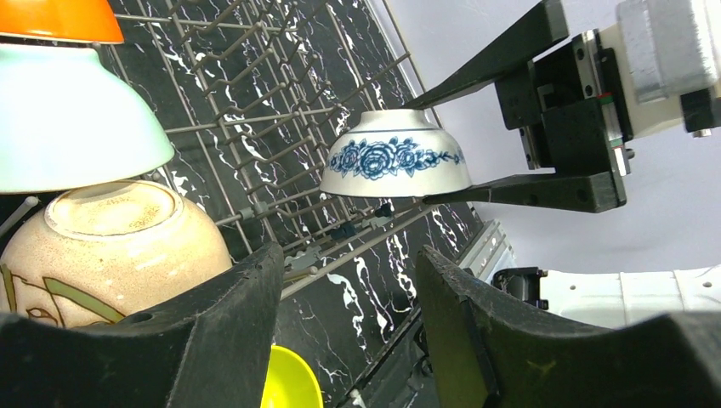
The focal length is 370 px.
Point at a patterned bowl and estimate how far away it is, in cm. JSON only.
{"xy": [396, 157], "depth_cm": 24.0}
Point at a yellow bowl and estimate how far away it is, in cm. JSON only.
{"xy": [292, 391], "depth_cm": 32.6}
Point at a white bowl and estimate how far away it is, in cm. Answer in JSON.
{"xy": [83, 138], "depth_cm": 18.3}
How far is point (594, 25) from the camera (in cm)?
55.9
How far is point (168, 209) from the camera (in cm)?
19.5
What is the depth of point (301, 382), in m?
0.321
